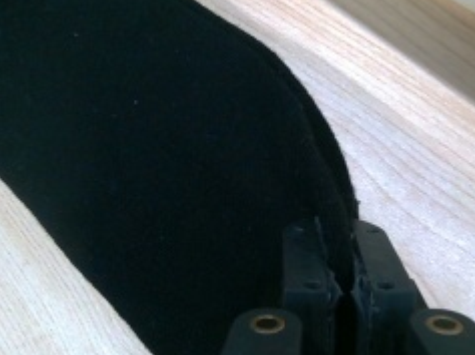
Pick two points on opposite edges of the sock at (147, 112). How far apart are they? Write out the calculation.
Physical size ~ 9.9 cm
Endpoints: (38, 218), (234, 29)
Apparent size = sqrt((234 - 38)**2 + (218 - 29)**2) = 272 px
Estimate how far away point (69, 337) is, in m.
0.150
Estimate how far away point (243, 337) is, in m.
0.065
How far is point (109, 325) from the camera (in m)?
0.148
